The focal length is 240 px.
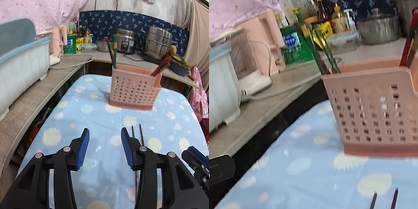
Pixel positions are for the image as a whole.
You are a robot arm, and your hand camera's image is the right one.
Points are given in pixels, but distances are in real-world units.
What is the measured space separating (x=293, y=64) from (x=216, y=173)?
0.81m

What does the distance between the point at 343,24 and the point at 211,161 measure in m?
1.16

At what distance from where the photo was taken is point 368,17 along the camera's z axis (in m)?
1.01

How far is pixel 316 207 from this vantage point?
0.32m

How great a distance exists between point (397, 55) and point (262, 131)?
0.50 m

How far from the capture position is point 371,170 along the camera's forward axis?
1.148 feet

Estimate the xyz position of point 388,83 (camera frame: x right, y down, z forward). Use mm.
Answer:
(99, -31, 315)

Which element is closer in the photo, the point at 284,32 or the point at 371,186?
the point at 371,186

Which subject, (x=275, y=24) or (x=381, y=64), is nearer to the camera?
(x=381, y=64)

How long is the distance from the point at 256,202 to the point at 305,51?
2.278ft

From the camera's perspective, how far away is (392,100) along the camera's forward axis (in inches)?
12.75

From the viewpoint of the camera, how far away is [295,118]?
70.3 centimetres

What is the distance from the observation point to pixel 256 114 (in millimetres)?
577

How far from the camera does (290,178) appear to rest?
0.40 m

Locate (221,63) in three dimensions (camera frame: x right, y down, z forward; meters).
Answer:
(-0.218, -0.105, 0.536)

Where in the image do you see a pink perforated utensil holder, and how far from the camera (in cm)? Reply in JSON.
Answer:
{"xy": [389, 113], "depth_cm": 33.6}

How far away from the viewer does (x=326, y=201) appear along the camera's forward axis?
12.71 inches

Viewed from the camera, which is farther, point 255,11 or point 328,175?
point 255,11
